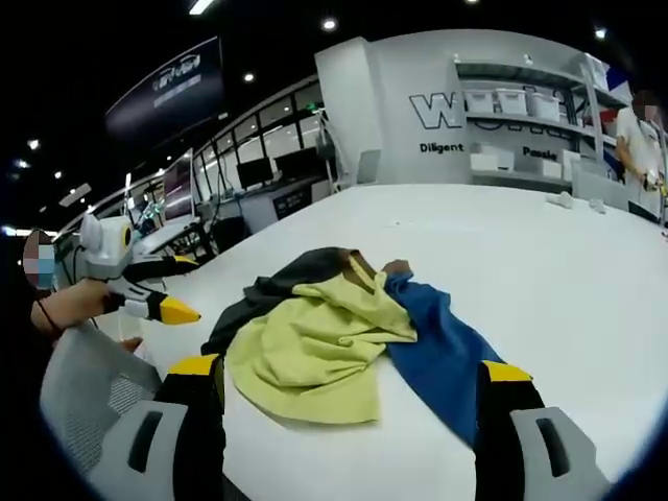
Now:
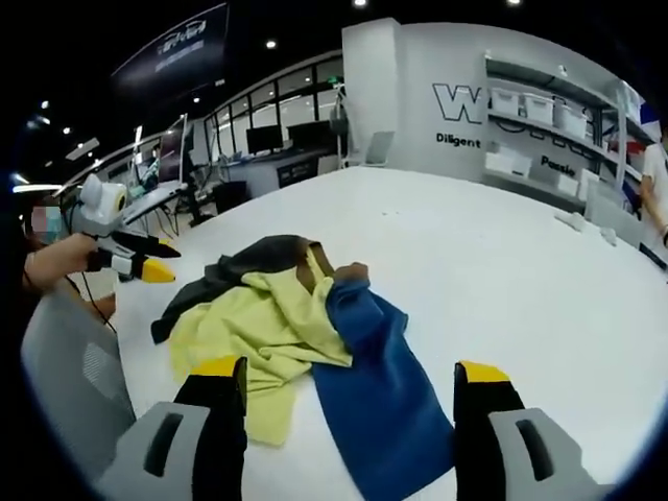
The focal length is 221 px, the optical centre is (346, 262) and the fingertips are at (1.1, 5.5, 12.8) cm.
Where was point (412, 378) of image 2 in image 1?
[470, 340]
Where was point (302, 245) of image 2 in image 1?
[343, 254]
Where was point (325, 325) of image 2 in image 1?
[394, 306]
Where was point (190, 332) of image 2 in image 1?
[252, 344]
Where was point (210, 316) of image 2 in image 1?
[272, 326]
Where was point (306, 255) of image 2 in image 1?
[349, 261]
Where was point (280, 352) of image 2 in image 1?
[357, 338]
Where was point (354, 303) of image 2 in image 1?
[407, 289]
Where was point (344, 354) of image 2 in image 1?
[411, 330]
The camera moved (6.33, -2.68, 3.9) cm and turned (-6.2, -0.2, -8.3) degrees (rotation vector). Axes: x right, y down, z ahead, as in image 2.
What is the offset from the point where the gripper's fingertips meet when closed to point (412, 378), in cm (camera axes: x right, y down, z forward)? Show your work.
Match in image 1: (470, 340)
Lens distortion: large, but it has little effect on this depth
With the camera's turn undone = (470, 340) rotated by (6.2, 0.2, 8.3) degrees = (456, 331)
Shift in y = 331 − 378 = -47 px
Pixels from centre = 331 − 262 = 69 px
Depth = (focal length × move down − pixels from centre × move ahead) / shift = (221 × (-2.68) − 69 × 3.9) / (-47) = (-592.28 − 269.1) / (-47) = -861.38 / (-47) = 18.3 cm
Right of the camera ≈ 6.4 cm
Down from the camera ≈ 11.0 cm
Offset = (right, down, depth) − fingertips = (6.4, 11.0, 18.3) − (1.1, 5.5, 12.8) = (5.3, 5.5, 5.5) cm
Would the fingertips close on that exact spot? no
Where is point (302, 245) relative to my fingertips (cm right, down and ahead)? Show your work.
Match in image 1: (343, 254)
Lens distortion: small
With the camera's turn undone = (343, 254) rotated by (6.2, 0.2, 8.3) degrees = (347, 230)
Shift in x = 347 − 302 = 45 px
Pixels from centre = 347 − 346 = 1 px
Depth = (focal length × move right − pixels from centre × move ahead) / shift = (221 × 6.33 − 1 × 3.9) / 45 = (1398.93 − 3.9) / 45 = 1395.03 / 45 = 31.0 cm
Right of the camera = (x − centre x) × depth / focal length = (302 − 346) × 31.0 / 221 = -6.2 cm
Down from the camera = (y − centre y) × depth / focal length = (245 − 262) × 31.0 / 221 = -2.4 cm
Offset = (right, down, depth) − fingertips = (-6.2, -2.4, 31.0) − (1.1, 5.5, 12.8) = (-7.3, -7.9, 18.2) cm
Would the fingertips close on that exact spot? no
